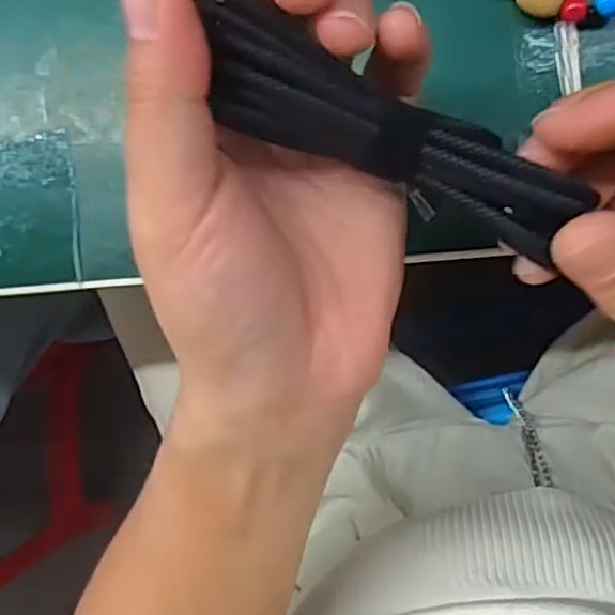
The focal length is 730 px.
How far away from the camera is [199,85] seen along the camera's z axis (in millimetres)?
160

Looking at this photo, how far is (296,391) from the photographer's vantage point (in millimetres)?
193

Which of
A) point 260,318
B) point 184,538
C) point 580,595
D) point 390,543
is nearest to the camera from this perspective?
point 260,318

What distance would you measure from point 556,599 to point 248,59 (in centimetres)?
28.7

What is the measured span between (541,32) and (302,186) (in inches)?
4.82

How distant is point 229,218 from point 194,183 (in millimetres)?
12

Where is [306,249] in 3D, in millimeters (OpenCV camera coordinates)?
(0, -16, 195)

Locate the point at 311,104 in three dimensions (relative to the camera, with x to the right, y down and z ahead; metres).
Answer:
(0.001, -0.047, 0.168)

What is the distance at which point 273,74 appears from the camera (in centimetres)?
16.4

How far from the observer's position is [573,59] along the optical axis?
10.09 inches

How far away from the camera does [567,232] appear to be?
16.8cm

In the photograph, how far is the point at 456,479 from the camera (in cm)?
43.7

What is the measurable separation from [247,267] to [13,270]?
16.9 cm

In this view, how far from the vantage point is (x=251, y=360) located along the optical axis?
0.600 ft

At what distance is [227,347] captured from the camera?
180mm

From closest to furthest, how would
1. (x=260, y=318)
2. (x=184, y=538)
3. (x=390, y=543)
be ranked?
(x=260, y=318)
(x=184, y=538)
(x=390, y=543)

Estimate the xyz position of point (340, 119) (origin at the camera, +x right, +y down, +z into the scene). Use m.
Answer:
(0.008, -0.045, 0.170)

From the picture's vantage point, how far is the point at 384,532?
41.6 centimetres

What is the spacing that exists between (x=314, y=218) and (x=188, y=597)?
14.6 cm

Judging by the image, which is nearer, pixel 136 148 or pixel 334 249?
pixel 136 148

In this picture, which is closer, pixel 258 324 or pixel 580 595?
pixel 258 324

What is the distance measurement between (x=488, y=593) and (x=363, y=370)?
8.04 inches

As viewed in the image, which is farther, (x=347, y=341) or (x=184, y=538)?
(x=184, y=538)
